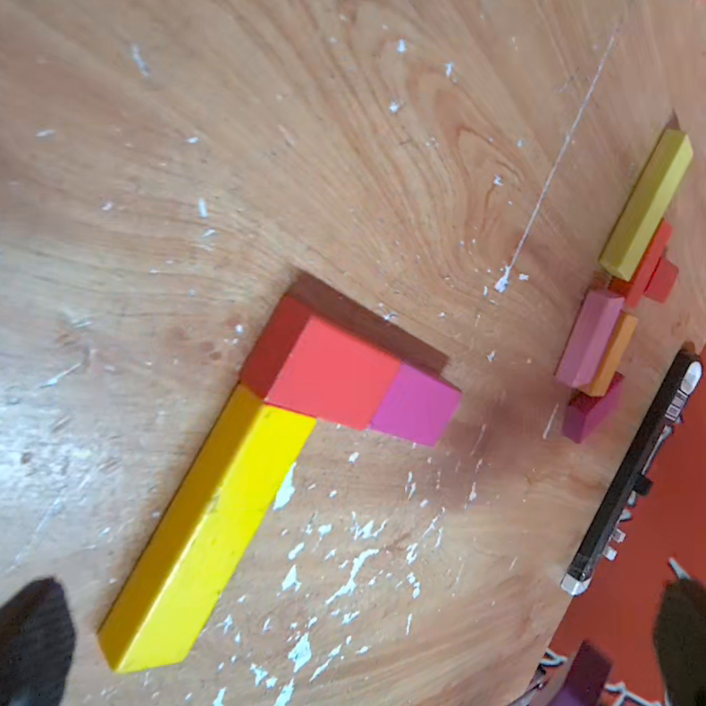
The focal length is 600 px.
width (the yellow block located at (x=257, y=436)) = 0.03 metres
width (the red block located at (x=317, y=373)) = 0.03 metres
estimated depth of the yellow block located at (x=257, y=436) = 0.19 metres
length (the yellow block located at (x=257, y=436)) = 0.09 metres
